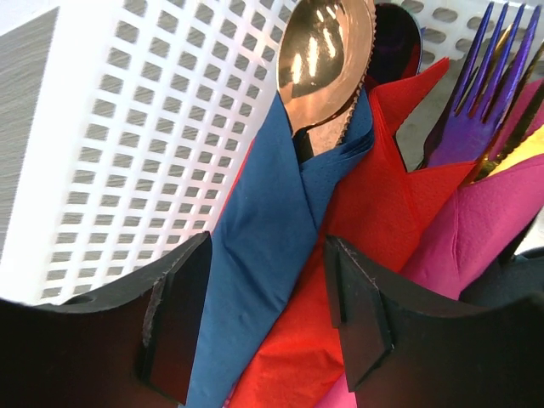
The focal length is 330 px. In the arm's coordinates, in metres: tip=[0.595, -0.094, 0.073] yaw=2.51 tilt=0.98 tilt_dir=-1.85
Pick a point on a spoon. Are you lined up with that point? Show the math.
Spoon: pixel (325, 47)
Spot straight below the gripper: (267, 243)
Gap right in the image ~ 0.029 m
Gap up in the image ~ 0.081 m
Image right, in the arm's axes = (cos(yaw), sin(yaw)) = (cos(2.51), sin(2.51)) = (-0.807, 0.590)
Image up, in the arm's axes = (-sin(yaw), cos(yaw)) = (-0.590, -0.807)
Move = gap right * image right + gap up * image up = 0.029 * (-0.807, 0.590) + 0.081 * (-0.590, -0.807) = (-0.071, -0.048) m
Goal = tip + move = (0.595, -0.094) + (-0.071, -0.048) = (0.524, -0.142) m
Length of the move = sqrt((-0.071)**2 + (-0.048)**2) = 0.086 m
Lined up (within 0.02 m)? 0.086 >= 0.02, so no
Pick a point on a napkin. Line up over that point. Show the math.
Napkin: pixel (265, 234)
Spot straight below the gripper: (267, 243)
Gap right in the image ~ 0.001 m
Gap up in the image ~ 0.006 m
Image right, in the arm's axes = (cos(yaw), sin(yaw)) = (cos(2.51), sin(2.51)) = (-0.807, 0.590)
Image up, in the arm's axes = (-sin(yaw), cos(yaw)) = (-0.590, -0.807)
Move = gap right * image right + gap up * image up = 0.001 * (-0.807, 0.590) + 0.006 * (-0.590, -0.807) = (-0.004, -0.004) m
Goal = tip + move = (0.595, -0.094) + (-0.004, -0.004) = (0.591, -0.098) m
Length of the move = sqrt((-0.004)**2 + (-0.004)**2) = 0.006 m
Lined up before the move (within 0.02 m)? 0.006 < 0.02, so yes
